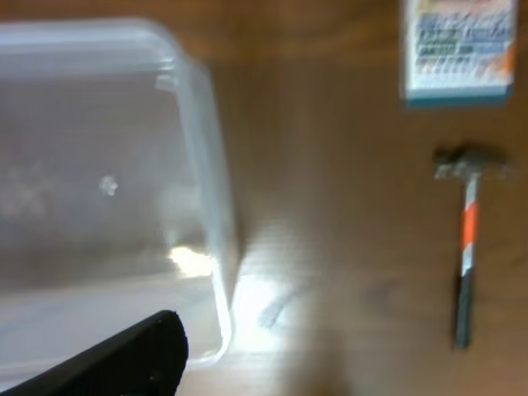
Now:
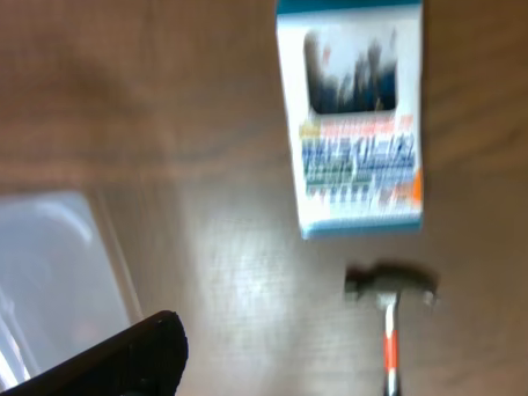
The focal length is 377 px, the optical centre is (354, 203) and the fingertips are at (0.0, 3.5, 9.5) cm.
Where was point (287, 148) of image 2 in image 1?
[398, 26]
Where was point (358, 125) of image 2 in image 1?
[466, 2]
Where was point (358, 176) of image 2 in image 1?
[462, 49]
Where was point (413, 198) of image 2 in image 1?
[505, 70]
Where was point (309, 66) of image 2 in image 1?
out of view
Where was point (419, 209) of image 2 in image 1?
[509, 80]
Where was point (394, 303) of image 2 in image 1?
[478, 175]
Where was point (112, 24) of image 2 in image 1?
out of view
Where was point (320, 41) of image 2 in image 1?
out of view
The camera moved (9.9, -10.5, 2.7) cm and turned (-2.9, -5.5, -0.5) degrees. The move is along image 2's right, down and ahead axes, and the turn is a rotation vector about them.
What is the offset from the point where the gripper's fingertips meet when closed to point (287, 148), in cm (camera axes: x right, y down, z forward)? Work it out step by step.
Match in image 1: (398, 26)
Lens distortion: small
Without the rotation = (398, 26) rotated by (2.9, 5.5, 0.5) degrees = (439, 0)
Disparity in x = 439 - 287 = 152 px
Pixels from centre = 439 - 354 = 85 px
Depth = (focal length * move right - pixels from centre * move ahead) / disparity = (377 * 9.9 - 85 * 2.7) / 152 = (3732.3 - 229.5) / 152 = 3502.8 / 152 = 23.0 cm
Right of the camera = (x - centre x) * depth / focal length = (287 - 354) * 23.0 / 377 = -4.1 cm
Down from the camera = (y - centre y) * depth / focal length = (148 - 203) * 23.0 / 377 = -3.4 cm
From the fingertips = (right, down, depth) - fingertips = (-4.1, -3.4, 23.0) - (0.0, 3.5, 9.5) = (-4.1, -6.9, 13.5) cm
Would the fingertips close on that exact spot? no
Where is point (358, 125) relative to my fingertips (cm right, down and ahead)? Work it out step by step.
Match in image 1: (466, 2)
Lens distortion: small
Without the rotation = (466, 2) rotated by (2.9, 5.5, 0.5) degrees = (513, -30)
Disparity in x = 513 - 358 = 155 px
Pixels from centre = 513 - 354 = 159 px
Depth = (focal length * move right - pixels from centre * move ahead) / disparity = (377 * 9.9 - 159 * 2.7) / 155 = (3732.3 - 429.3) / 155 = 3303 / 155 = 21.3 cm
Right of the camera = (x - centre x) * depth / focal length = (358 - 354) * 21.3 / 377 = 0.2 cm
Down from the camera = (y - centre y) * depth / focal length = (125 - 203) * 21.3 / 377 = -4.4 cm
From the fingertips = (right, down, depth) - fingertips = (0.2, -4.4, 21.3) - (0.0, 3.5, 9.5) = (0.2, -7.9, 11.8) cm
Would the fingertips close on that exact spot? no
